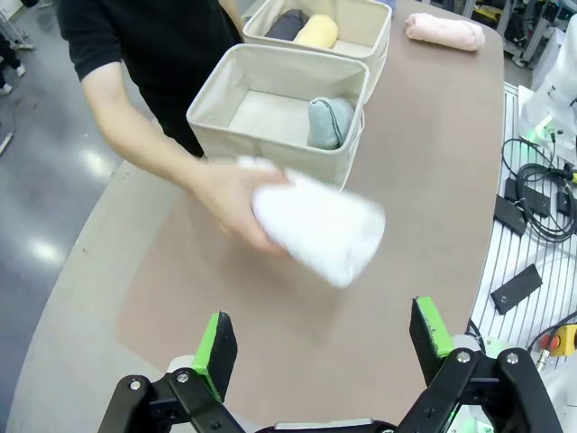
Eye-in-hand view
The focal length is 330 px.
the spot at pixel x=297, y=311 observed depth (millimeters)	531
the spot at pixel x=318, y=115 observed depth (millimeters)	464
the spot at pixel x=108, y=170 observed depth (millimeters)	1764
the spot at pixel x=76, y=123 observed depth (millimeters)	1970
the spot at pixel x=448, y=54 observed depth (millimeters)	719
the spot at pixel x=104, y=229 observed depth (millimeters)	1612
